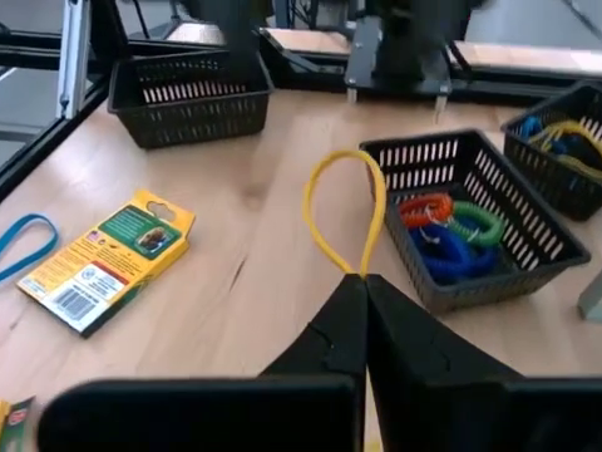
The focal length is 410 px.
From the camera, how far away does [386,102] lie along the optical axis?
1.597 feet

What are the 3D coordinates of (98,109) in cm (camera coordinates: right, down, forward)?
(-23.4, -13.5, 48.6)

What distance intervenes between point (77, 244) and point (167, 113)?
5.77 inches

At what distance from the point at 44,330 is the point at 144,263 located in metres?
0.076

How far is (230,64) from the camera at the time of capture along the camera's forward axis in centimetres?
48.3

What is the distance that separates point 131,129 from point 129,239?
130 millimetres

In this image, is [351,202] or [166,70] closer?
[351,202]

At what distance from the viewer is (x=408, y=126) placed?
1.481 ft

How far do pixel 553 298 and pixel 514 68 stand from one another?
349 mm

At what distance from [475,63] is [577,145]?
206 mm

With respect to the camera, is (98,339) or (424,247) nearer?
(98,339)

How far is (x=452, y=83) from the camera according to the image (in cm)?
48.3

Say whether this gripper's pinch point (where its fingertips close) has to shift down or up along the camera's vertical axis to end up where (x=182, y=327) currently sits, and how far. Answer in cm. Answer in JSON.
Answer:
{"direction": "down", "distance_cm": 5.1}

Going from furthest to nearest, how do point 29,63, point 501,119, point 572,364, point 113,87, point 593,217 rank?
point 29,63, point 501,119, point 113,87, point 593,217, point 572,364

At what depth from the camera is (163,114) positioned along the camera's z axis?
39.2cm

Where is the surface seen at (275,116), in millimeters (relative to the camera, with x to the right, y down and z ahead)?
(-29, -126, 468)

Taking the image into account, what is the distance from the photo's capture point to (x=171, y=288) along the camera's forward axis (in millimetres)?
306

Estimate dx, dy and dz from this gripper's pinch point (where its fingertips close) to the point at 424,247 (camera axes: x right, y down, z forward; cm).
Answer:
(7.9, -0.1, 20.3)

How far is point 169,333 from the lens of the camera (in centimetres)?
28.0

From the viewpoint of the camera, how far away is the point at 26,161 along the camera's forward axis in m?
0.416

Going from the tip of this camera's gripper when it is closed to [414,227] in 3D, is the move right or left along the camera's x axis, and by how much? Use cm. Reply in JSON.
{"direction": "right", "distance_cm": 7.1}

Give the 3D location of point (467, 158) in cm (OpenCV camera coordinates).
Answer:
(15.0, -6.1, 35.7)

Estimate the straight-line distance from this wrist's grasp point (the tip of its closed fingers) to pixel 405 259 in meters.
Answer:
0.194

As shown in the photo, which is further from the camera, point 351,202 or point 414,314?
point 351,202

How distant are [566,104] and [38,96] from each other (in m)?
2.443

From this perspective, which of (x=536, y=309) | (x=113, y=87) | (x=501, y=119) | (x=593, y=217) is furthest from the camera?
(x=501, y=119)

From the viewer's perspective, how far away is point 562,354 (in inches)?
10.16
